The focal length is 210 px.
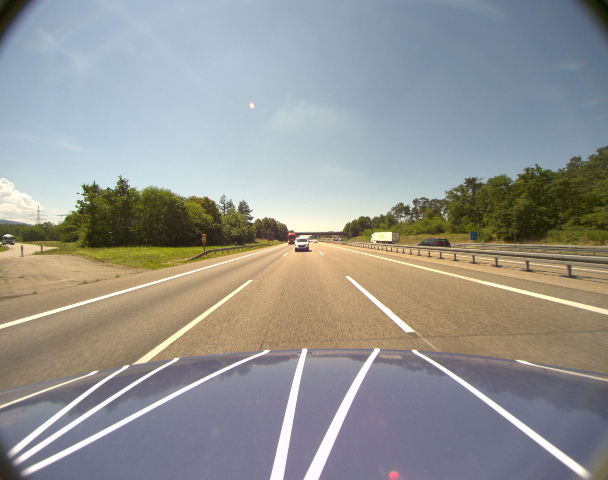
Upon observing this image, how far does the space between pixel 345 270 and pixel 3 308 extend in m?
11.2

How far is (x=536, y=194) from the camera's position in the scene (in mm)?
46134

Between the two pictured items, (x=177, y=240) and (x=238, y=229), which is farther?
(x=238, y=229)

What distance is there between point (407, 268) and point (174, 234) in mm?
38013

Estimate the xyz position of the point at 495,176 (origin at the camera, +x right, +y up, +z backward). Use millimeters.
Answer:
(47000, 16273, -52576)

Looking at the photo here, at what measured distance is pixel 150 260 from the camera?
16.4m

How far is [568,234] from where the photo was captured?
36.7 metres

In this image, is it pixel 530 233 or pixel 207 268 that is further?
pixel 530 233

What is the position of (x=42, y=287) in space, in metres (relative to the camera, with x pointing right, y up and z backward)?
(-10.49, -1.82, -8.53)

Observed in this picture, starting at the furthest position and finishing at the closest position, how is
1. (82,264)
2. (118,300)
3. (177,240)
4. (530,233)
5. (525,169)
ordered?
(525,169) → (530,233) → (177,240) → (82,264) → (118,300)

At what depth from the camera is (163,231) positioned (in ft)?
125

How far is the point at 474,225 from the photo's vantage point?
55230mm

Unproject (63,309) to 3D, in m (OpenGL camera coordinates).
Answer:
(-6.43, -1.79, -5.68)

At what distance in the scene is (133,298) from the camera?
663 cm

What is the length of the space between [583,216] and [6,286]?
70.7 metres

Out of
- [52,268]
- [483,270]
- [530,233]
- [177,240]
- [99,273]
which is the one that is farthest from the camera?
[530,233]

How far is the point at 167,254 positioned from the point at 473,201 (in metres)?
81.0

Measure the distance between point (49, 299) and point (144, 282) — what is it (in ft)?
8.99

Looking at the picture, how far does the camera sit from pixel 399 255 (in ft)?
55.9

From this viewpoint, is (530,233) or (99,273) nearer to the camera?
(99,273)

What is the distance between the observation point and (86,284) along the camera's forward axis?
863cm

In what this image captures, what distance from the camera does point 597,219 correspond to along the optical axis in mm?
37826

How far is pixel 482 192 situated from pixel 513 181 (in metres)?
6.25
